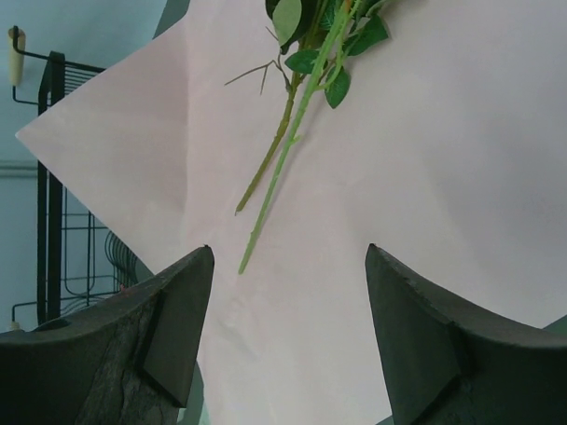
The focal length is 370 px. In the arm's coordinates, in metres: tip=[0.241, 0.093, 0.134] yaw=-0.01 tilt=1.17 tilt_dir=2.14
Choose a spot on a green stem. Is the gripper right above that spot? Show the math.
Green stem: at (342, 17)
Going straight down, the gripper lands at: (446, 238)
Offset right in the image ≈ -0.053 m
Offset up in the image ≈ 0.146 m
Image right, in the arm's axes = (cos(yaw), sin(yaw)) = (cos(-0.01), sin(-0.01)) = (1.000, -0.010)
Image up, in the arm's axes = (-sin(yaw), cos(yaw)) = (0.010, 1.000)
Move = offset right × image right + offset up × image up = -0.053 × (1.000, -0.010) + 0.146 × (0.010, 1.000) = (-0.052, 0.147) m
Goal = tip + move = (0.241, 0.093) + (-0.052, 0.147) = (0.189, 0.240) m
Distance to move = √((-0.052)² + 0.147²) = 0.156 m
Lined up (within 0.02 m)? 0.156 ≥ 0.02, so no
